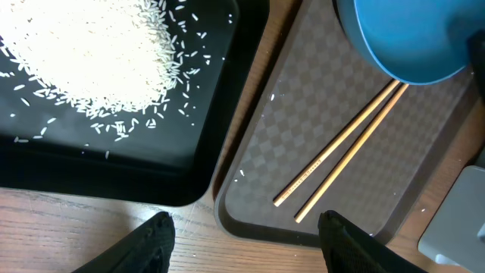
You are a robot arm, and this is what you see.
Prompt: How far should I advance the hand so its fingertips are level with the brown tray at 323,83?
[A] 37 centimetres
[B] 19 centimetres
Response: B

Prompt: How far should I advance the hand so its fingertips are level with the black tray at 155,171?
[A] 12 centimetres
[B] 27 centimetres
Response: A

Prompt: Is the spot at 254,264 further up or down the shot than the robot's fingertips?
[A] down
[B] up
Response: A

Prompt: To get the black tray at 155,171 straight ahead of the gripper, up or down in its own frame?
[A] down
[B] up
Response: A

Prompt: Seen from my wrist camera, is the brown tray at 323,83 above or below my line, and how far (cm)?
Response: up 1 centimetre

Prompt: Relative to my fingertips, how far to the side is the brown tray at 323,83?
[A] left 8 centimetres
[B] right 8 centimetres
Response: B

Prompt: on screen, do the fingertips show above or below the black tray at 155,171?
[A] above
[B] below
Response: B

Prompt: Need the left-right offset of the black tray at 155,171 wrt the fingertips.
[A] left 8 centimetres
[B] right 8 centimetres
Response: A

